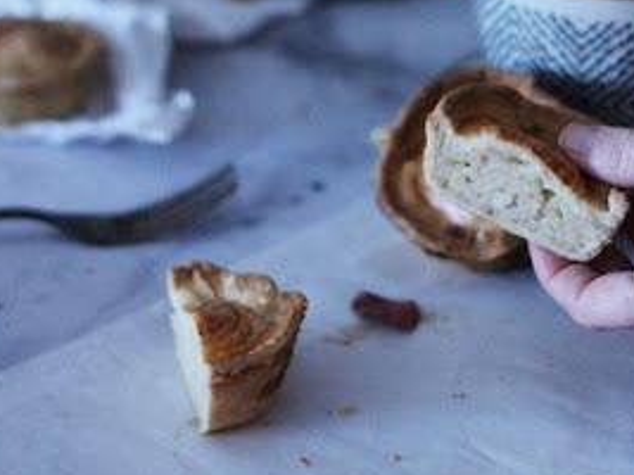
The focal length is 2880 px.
Along the camera's viewing axis, the small round tart at (414, 188) is 94.8 centimetres out.
In reality, the small round tart at (414, 188) is 6.3 centimetres wide.
